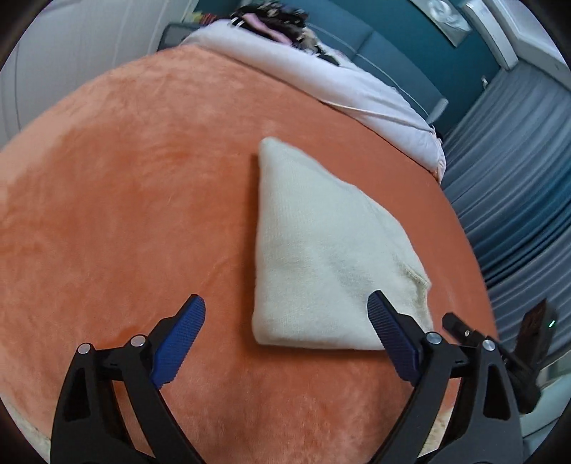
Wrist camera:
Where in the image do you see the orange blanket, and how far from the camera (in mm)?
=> (x=125, y=199), 191 millimetres
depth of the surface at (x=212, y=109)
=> 371 millimetres
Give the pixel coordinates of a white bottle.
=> white bottle not found
